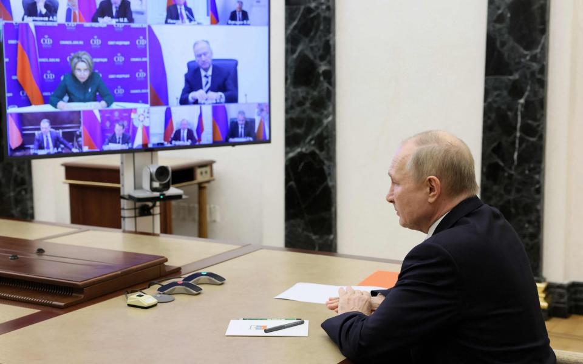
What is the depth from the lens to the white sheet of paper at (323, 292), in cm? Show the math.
Edges: (274, 297), (385, 289)
Real span across the view ≈ 33.2 cm
Apparent span = sqrt((385 - 274)^2 + (297 - 289)^2) = 111 px
Focal length ≈ 740 px
Depth = focal length * real span / apparent span = 740 * 33.2 / 111 = 221.3 cm
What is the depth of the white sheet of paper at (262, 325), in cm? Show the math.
Edges: (226, 328), (308, 327)
Real span across the view ≈ 20.9 cm
Apparent span = sqrt((308 - 226)^2 + (328 - 327)^2) = 82 px
Depth = focal length * real span / apparent span = 740 * 20.9 / 82 = 188.6 cm
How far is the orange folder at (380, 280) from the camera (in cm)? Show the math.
Edges: (360, 282), (393, 285)
Real span across the view ≈ 10.8 cm
Apparent span = sqrt((393 - 360)^2 + (285 - 282)^2) = 33 px
Depth = focal length * real span / apparent span = 740 * 10.8 / 33 = 242.2 cm
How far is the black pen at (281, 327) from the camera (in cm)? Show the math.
Edges: (263, 331), (304, 321)
Real span across the view ≈ 10.6 cm
Apparent span = sqrt((304 - 263)^2 + (331 - 321)^2) = 42 px
Depth = focal length * real span / apparent span = 740 * 10.6 / 42 = 186.8 cm
